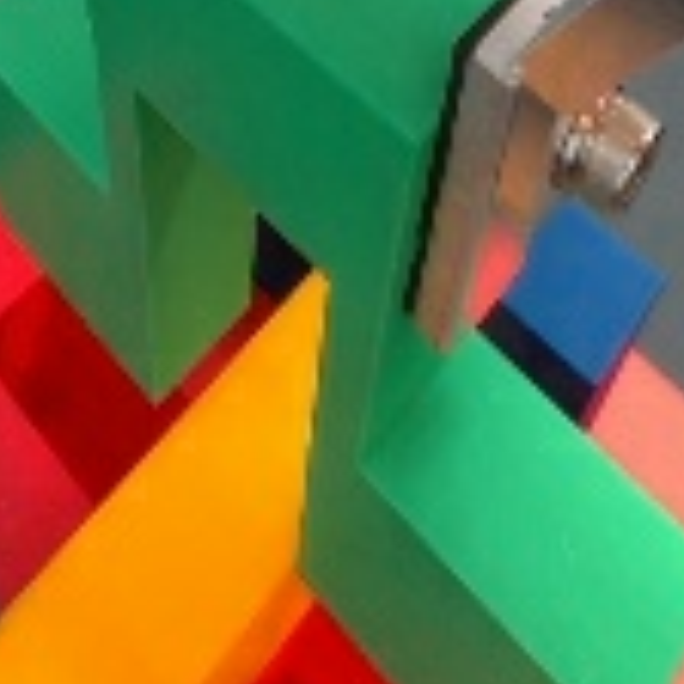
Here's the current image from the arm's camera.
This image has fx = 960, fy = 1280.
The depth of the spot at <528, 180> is 4.4 inches.
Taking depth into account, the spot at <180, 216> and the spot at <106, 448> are 5.5 inches apart.
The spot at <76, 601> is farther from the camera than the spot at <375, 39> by 2.9 inches.
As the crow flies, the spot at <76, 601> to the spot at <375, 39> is 4.6 inches.
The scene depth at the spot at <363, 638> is 7.4 inches.
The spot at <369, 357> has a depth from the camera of 5.5 inches.
